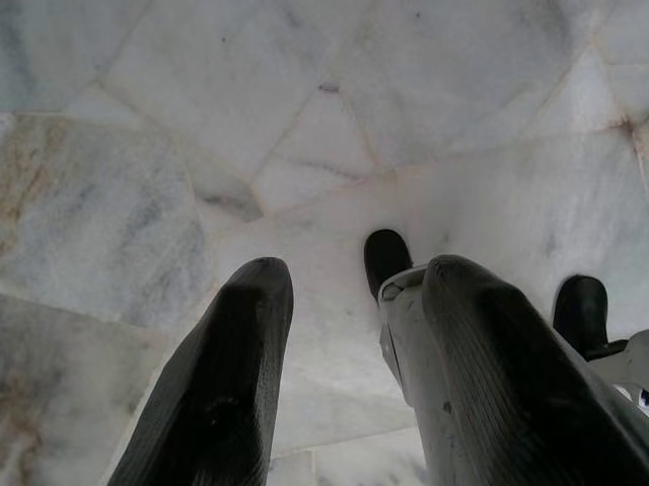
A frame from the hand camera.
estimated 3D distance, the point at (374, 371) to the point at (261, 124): 44.9 cm.
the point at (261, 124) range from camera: 68.8 cm.
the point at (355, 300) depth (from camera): 67.6 cm.
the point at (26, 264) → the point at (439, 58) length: 79.1 cm.
